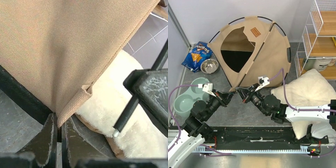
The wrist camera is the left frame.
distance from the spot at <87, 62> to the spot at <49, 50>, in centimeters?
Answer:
around 3.5 cm
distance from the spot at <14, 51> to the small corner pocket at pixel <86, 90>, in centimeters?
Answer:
around 6.9 cm
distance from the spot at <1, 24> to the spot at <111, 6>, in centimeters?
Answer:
around 8.7 cm
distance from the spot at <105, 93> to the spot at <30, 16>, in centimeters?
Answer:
around 31.8 cm
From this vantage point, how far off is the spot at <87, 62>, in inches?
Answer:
around 5.6 in
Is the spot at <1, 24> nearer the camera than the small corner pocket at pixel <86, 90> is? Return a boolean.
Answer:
false
